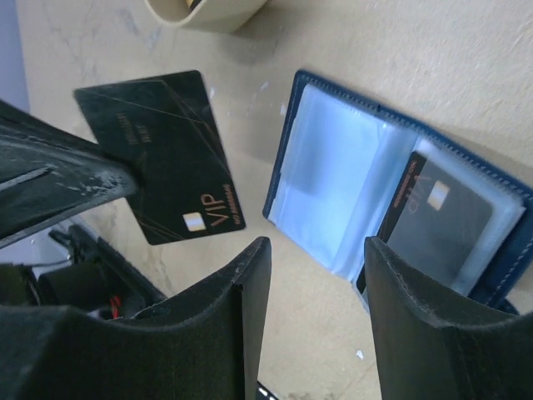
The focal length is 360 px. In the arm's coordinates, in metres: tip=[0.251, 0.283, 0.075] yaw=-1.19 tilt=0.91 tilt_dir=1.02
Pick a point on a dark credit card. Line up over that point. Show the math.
Dark credit card: pixel (148, 116)
Going straight down, the gripper lands at: (378, 218)
Gap right in the image ≈ -0.069 m
Gap up in the image ≈ 0.051 m
Image right, in the arm's axes = (cos(yaw), sin(yaw)) = (cos(-1.19), sin(-1.19)) = (0.372, -0.928)
Image up, in the arm's axes = (-sin(yaw), cos(yaw)) = (0.928, 0.372)
Move = gap right × image right + gap up × image up = -0.069 × (0.372, -0.928) + 0.051 × (0.928, 0.372) = (0.022, 0.083) m
Target = tip + move = (0.251, 0.283) + (0.022, 0.083) = (0.273, 0.366) m
Length of the move = √(0.022² + 0.083²) = 0.086 m
Lined up before moving (within 0.02 m)? 0.086 ≥ 0.02, so no
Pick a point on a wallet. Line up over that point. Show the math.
Wallet: pixel (376, 178)
Going straight down, the gripper lands at: (378, 218)
Gap right in the image ≈ -0.001 m
Gap up in the image ≈ 0.021 m
Image right, in the arm's axes = (cos(yaw), sin(yaw)) = (cos(-1.19), sin(-1.19)) = (0.372, -0.928)
Image up, in the arm's axes = (-sin(yaw), cos(yaw)) = (0.928, 0.372)
Move = gap right × image right + gap up × image up = -0.001 × (0.372, -0.928) + 0.021 × (0.928, 0.372) = (0.019, 0.009) m
Target = tip + move = (0.251, 0.283) + (0.019, 0.009) = (0.270, 0.292) m
Length of the move = √(0.019² + 0.009²) = 0.021 m
Lined up before moving (within 0.02 m)? 0.021 ≥ 0.02, so no
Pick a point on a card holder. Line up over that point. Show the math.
Card holder: pixel (349, 141)
Going straight down, the gripper lands at: (378, 218)
Gap right in the image ≈ -0.018 m
Gap up in the image ≈ 0.039 m
Image right, in the arm's axes = (cos(yaw), sin(yaw)) = (cos(-1.19), sin(-1.19)) = (0.372, -0.928)
Image up, in the arm's axes = (-sin(yaw), cos(yaw)) = (0.928, 0.372)
Move = gap right × image right + gap up × image up = -0.018 × (0.372, -0.928) + 0.039 × (0.928, 0.372) = (0.029, 0.031) m
Target = tip + move = (0.251, 0.283) + (0.029, 0.031) = (0.280, 0.314) m
Length of the move = √(0.029² + 0.031²) = 0.042 m
Lined up before moving (within 0.02 m)? 0.042 ≥ 0.02, so no
